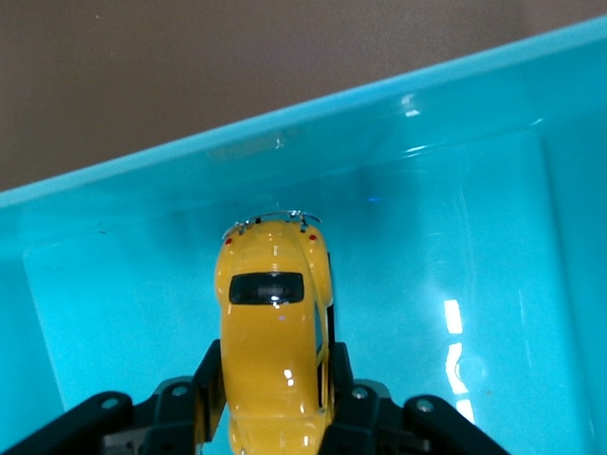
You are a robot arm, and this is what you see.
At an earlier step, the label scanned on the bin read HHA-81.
**Is point (x=354, y=191) less than 7.5 cm out from the lens? Write 1 for yes and 0 for no.**
0

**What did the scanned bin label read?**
HHA-81

**Tell me which of the car @ (x=271, y=333) and the bin floor @ (x=456, y=284) sits nearer to the lens. Use a full sentence.**
Depth-wise, of the car @ (x=271, y=333) and the bin floor @ (x=456, y=284), the nearer is the car.

**How far from the car @ (x=271, y=333) is the bin floor @ (x=456, y=284)? Use a full sentence.**
The car @ (x=271, y=333) lies at a distance from the bin floor @ (x=456, y=284) of about 9.9 cm.

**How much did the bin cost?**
Can't tell from the photo.

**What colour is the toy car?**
The toy car is yellow.

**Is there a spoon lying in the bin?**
No, there is no spoon to be seen in the bin.

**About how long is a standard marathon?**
About 42.2 kilometres

